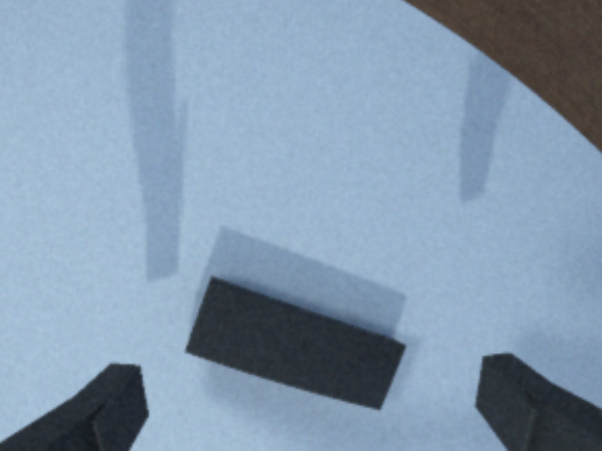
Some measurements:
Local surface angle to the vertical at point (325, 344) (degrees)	90°
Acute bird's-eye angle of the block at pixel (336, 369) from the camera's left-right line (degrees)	20°
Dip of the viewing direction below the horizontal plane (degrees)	79°
